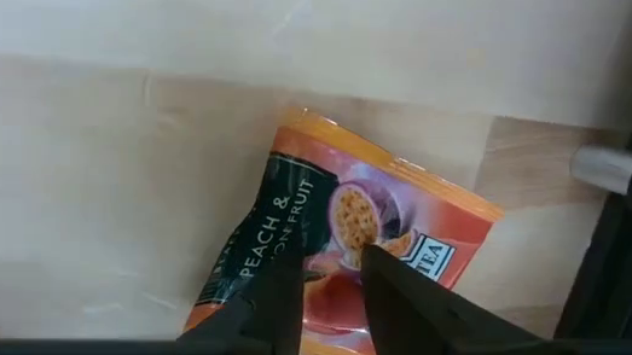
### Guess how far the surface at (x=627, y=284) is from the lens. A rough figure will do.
14 centimeters from the camera.

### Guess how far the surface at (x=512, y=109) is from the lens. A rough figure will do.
11 centimeters from the camera.

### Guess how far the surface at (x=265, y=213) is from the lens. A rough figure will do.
10 centimeters from the camera.

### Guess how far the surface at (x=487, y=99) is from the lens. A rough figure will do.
11 centimeters from the camera.

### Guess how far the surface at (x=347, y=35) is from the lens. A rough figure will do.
9 centimeters from the camera.

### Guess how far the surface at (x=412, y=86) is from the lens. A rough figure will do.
10 centimeters from the camera.

